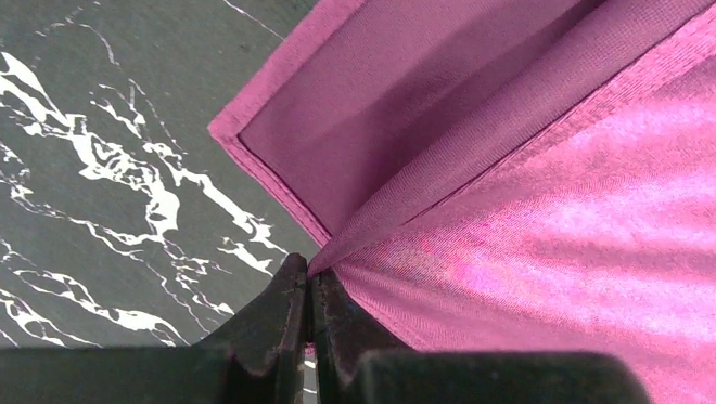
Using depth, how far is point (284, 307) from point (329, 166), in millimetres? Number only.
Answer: 65
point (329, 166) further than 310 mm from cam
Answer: No
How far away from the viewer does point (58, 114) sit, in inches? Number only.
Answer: 6.3
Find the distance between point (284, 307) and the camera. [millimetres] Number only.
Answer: 96
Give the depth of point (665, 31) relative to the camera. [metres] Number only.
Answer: 0.110
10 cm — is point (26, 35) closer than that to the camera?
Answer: No
